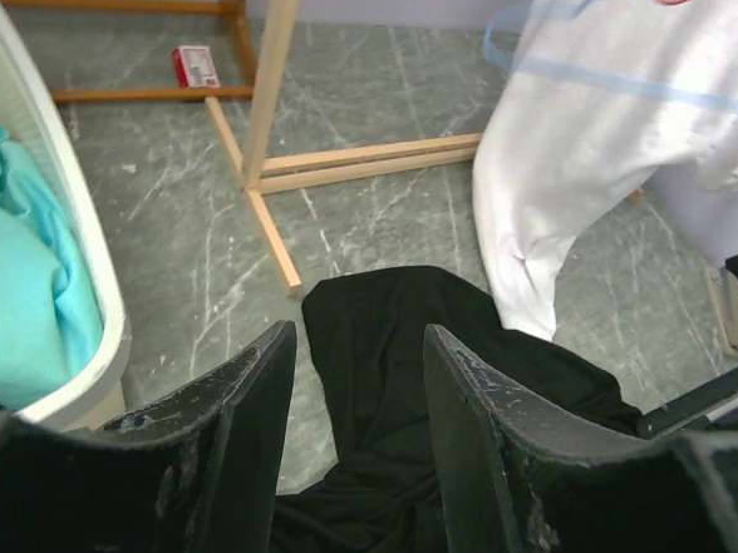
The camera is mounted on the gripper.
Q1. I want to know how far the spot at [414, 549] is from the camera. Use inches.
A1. It's roughly 14.8 inches from the lens.

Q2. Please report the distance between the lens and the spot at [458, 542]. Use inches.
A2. Its depth is about 4.2 inches.

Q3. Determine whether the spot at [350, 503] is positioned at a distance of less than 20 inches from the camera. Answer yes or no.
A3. yes

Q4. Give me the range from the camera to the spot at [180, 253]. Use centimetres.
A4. The depth is 48.7 centimetres.

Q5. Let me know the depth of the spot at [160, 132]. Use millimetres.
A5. Around 557 millimetres.

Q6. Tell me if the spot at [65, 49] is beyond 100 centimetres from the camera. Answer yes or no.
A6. no

